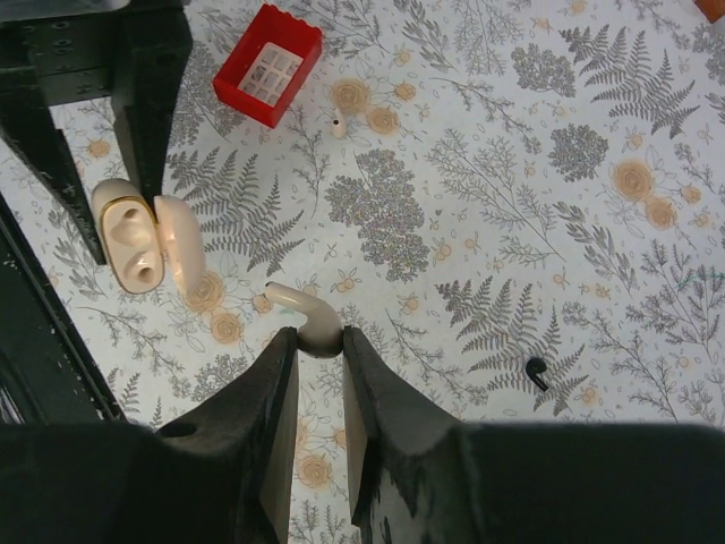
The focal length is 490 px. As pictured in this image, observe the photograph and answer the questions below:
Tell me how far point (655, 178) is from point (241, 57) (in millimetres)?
419

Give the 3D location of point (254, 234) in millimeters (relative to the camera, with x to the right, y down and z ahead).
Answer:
(-102, -35, 452)

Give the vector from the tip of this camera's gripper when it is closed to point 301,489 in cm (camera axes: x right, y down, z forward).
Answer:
(-4.0, 16.7, 26.7)

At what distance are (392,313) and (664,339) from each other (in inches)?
9.95

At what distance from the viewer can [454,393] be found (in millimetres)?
444

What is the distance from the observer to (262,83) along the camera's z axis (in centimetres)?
47.9

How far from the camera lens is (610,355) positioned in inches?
18.26

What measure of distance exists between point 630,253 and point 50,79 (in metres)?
0.485

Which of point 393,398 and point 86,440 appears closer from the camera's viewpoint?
point 86,440

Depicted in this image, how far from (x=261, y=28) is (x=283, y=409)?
464 millimetres

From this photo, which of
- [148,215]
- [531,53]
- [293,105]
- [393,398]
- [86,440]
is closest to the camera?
[86,440]

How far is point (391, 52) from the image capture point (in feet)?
1.641

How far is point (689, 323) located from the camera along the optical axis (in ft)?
1.564

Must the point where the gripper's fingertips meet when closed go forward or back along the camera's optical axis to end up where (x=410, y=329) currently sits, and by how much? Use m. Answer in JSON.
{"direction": "forward", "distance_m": 0.302}

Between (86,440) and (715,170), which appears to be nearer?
(86,440)

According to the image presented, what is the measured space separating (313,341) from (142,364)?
339 millimetres

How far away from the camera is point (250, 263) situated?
447 millimetres

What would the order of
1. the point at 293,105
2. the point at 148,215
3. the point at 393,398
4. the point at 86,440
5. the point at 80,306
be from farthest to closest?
the point at 293,105 → the point at 80,306 → the point at 148,215 → the point at 393,398 → the point at 86,440

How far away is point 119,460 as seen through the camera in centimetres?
3.1

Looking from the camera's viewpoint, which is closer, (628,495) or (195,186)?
(628,495)

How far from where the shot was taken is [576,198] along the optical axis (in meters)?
0.489

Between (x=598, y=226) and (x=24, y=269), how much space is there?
1.777ft

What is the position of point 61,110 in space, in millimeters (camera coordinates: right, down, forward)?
(-295, -159, 456)

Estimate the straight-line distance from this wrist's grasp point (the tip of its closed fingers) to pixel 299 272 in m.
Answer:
0.305

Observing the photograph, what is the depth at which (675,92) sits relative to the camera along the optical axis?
20.51 inches

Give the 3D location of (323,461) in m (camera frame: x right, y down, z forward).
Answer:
(-0.035, 0.165, 0.422)

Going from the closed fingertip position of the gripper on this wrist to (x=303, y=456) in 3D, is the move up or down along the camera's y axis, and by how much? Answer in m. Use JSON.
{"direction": "down", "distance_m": 0.140}
